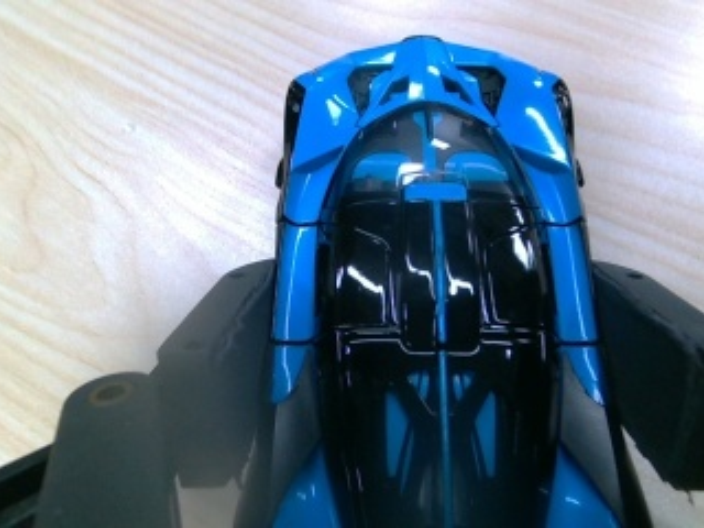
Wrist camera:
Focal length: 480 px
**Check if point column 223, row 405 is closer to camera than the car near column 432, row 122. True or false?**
true

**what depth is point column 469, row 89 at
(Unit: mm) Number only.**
94

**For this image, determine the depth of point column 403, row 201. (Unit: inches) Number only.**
3.1

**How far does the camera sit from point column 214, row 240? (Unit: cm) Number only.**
12.9

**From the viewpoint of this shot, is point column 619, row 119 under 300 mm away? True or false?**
true

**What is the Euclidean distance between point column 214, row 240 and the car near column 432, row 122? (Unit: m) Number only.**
0.068

